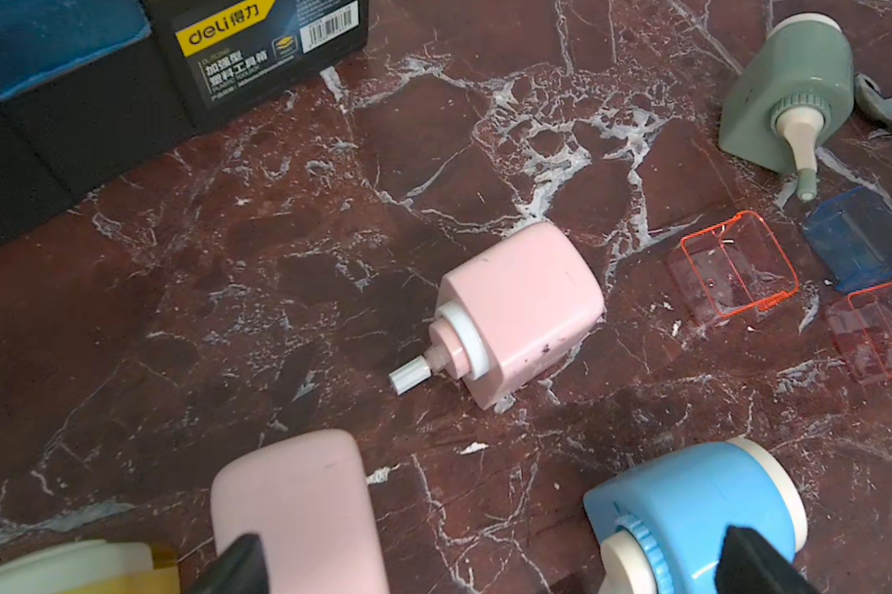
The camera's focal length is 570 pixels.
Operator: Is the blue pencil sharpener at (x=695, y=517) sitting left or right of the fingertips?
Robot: right
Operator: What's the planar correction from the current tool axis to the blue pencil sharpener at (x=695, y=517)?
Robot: right by 7.9 cm, down by 10.8 cm
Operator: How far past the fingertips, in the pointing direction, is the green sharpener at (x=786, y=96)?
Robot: 29.8 cm
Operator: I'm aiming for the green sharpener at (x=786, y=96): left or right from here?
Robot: right
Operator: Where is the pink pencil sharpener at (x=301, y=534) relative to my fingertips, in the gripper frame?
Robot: left by 6.9 cm, down by 9.3 cm, forward by 7.2 cm
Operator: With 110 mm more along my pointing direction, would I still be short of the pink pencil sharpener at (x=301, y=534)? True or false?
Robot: false
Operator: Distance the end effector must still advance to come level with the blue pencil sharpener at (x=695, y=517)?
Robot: 8.9 cm
